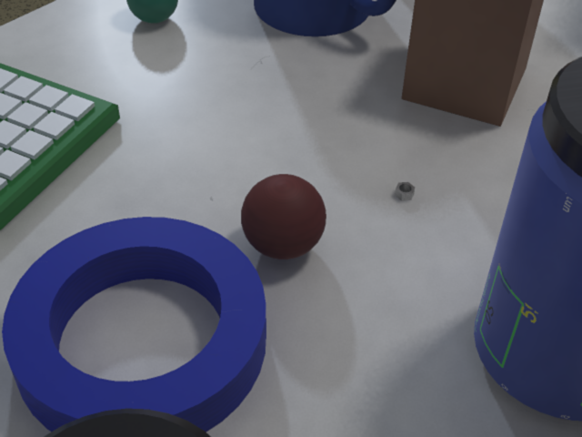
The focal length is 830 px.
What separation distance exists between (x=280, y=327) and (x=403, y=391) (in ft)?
0.213

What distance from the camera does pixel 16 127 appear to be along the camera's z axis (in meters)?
0.469

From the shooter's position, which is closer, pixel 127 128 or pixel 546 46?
pixel 127 128

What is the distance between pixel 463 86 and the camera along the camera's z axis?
0.494m

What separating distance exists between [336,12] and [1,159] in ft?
0.792

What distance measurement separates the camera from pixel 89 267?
39.2 centimetres

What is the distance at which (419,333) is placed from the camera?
393 millimetres

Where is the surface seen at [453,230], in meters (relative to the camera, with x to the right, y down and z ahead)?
(0.086, 0.007, 0.441)

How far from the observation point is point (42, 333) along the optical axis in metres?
0.360

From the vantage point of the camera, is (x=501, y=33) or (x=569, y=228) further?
(x=501, y=33)

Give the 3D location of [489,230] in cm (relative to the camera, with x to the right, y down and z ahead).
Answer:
(10.5, 0.7, 44.1)

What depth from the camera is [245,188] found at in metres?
0.461

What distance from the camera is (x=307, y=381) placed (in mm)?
373

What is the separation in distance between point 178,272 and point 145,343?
0.040m

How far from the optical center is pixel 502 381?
36.3 centimetres

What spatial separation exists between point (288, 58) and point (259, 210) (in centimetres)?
18.3

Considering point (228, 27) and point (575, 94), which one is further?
point (228, 27)
